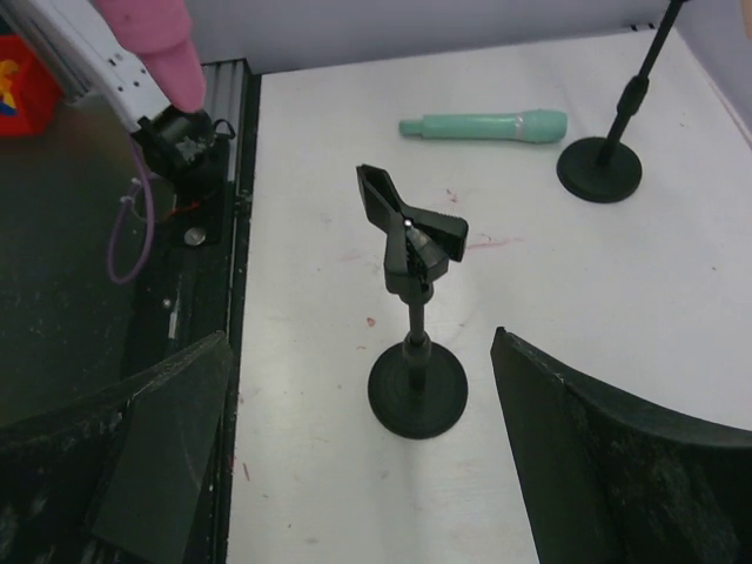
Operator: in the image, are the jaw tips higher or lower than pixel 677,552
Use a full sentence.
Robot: In the image, the jaw tips appear higher than pixel 677,552.
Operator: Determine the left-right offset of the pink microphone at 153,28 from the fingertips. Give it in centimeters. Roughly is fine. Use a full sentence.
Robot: The side-to-side move that centers the gripper on the pink microphone at 153,28 is 8cm to the left.
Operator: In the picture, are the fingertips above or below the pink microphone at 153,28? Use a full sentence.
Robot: The fingertips appear below the pink microphone at 153,28 in the picture.
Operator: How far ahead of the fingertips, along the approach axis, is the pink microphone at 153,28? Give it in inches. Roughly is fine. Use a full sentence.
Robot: To be level with the pink microphone at 153,28, the gripper must still advance 4in.
